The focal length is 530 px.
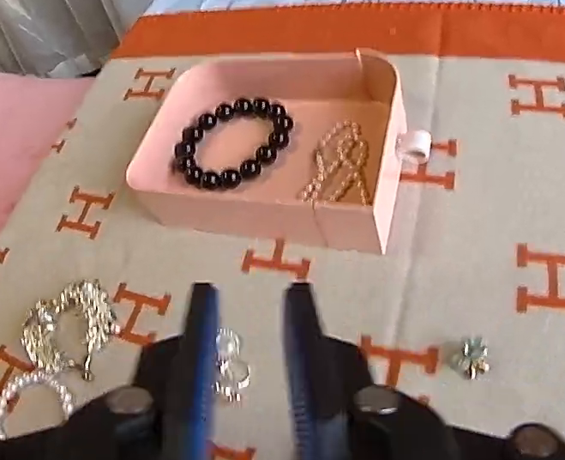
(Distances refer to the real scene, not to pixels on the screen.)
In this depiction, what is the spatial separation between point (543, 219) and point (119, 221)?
0.999 feet

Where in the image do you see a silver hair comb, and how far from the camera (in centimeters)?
[69,319], 35.6 centimeters

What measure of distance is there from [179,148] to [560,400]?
0.319m

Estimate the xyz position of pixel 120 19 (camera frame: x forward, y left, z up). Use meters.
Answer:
(1.270, 0.432, 0.556)

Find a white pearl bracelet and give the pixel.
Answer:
[31,396]

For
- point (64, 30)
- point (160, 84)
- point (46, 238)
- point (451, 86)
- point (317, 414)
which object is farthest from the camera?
point (64, 30)

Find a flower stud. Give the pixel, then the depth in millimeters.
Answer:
[471,356], 265 millimeters

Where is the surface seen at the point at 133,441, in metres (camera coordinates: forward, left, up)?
(0.076, 0.023, -0.034)

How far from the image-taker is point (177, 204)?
345 mm

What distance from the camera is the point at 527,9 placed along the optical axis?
39.7 centimetres

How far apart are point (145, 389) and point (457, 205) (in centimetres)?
27.7

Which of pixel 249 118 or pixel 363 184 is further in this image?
pixel 249 118

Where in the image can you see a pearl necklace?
(339, 165)

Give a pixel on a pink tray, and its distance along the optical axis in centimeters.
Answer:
[376, 227], 29.5 centimeters

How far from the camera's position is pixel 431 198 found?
33.1cm

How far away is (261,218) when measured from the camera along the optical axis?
1.071ft

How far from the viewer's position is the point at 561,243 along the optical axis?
0.944 ft

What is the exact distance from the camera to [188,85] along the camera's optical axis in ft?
1.315

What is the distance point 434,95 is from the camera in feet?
1.235

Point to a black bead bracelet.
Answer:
(235, 143)

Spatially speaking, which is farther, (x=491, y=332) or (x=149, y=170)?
(x=149, y=170)

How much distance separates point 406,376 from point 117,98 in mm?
371

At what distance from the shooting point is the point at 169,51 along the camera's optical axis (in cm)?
50.0
